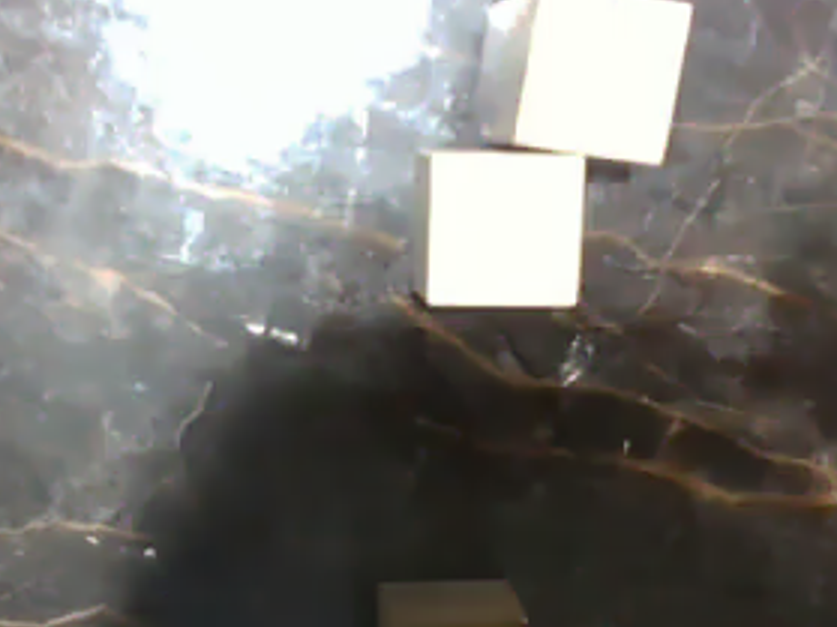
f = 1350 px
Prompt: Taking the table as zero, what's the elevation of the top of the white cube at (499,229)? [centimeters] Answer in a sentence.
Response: Measured up from the table, the highest point of the white cube at (499,229) is at 3.0cm.

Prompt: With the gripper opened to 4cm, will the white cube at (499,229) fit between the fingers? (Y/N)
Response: Y

